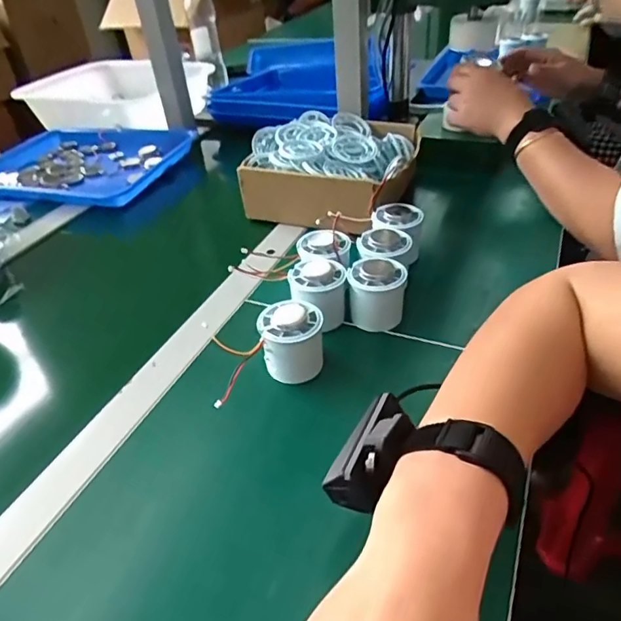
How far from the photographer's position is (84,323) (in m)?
0.919

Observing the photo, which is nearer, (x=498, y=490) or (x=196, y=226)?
(x=498, y=490)

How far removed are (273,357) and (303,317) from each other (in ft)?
0.141

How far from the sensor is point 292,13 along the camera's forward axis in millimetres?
2292

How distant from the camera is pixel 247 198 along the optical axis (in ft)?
2.250

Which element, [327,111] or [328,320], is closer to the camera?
[328,320]

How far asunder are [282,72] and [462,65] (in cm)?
48.5

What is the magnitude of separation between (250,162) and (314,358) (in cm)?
34.0

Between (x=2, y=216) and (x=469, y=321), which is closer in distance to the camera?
(x=469, y=321)

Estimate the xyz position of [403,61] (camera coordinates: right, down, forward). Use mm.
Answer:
(136, -365, 764)

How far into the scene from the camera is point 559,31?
1.429 metres

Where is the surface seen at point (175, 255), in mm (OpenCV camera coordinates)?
(-250, -101, 961)

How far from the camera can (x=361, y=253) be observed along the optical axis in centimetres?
52.1

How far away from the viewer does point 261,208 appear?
68.7cm

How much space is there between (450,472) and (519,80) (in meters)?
0.800

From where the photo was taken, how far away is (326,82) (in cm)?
96.7

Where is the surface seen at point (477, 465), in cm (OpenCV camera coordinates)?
(8.3, 7.7, 25.9)

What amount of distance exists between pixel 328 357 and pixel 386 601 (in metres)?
0.261

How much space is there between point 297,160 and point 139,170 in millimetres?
325

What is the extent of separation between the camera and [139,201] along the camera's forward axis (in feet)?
2.939

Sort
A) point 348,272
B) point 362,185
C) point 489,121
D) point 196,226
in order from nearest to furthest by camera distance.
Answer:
1. point 348,272
2. point 362,185
3. point 489,121
4. point 196,226

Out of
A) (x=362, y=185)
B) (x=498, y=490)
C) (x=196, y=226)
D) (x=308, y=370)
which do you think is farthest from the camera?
(x=196, y=226)

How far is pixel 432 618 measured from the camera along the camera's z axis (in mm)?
216
